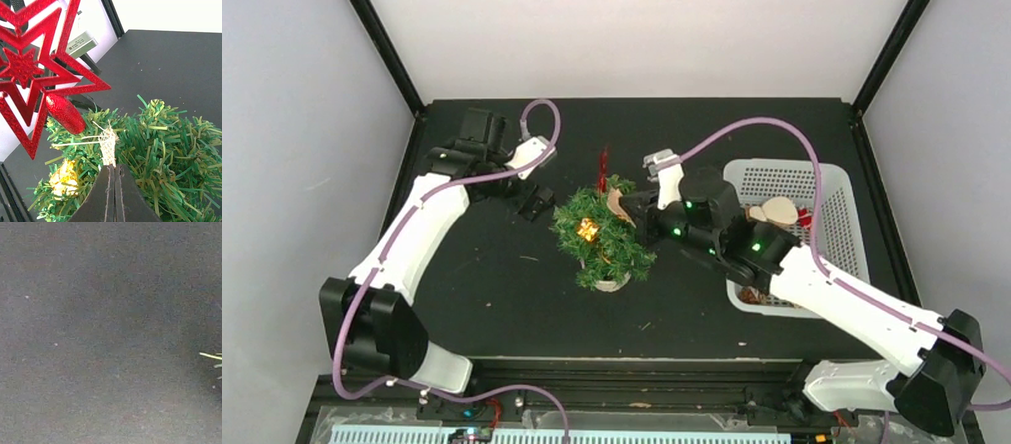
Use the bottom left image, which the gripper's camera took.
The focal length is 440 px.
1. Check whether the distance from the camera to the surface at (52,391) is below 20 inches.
yes
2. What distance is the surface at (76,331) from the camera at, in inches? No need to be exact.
11 inches
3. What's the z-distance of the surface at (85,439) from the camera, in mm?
276 millimetres
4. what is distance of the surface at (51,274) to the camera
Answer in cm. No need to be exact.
29 centimetres
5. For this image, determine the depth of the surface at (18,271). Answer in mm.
283 millimetres
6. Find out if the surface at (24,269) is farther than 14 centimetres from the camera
yes
